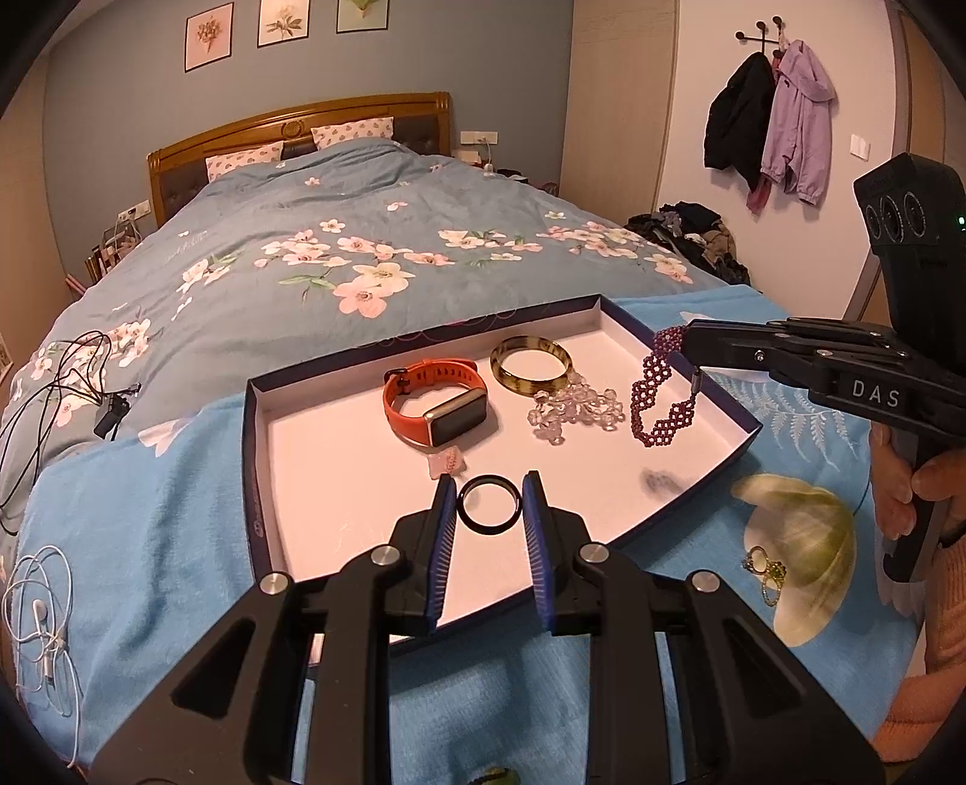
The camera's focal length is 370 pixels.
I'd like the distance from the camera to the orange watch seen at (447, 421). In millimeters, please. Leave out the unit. 211
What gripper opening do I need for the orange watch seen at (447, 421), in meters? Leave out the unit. 0.063
